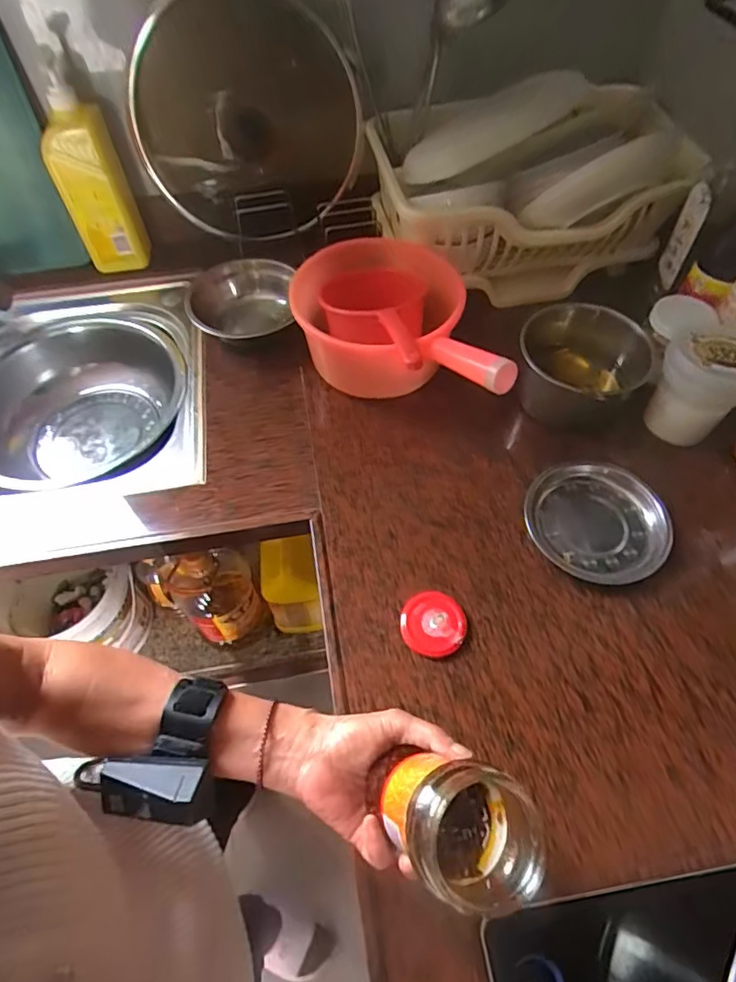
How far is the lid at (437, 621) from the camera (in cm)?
55.1
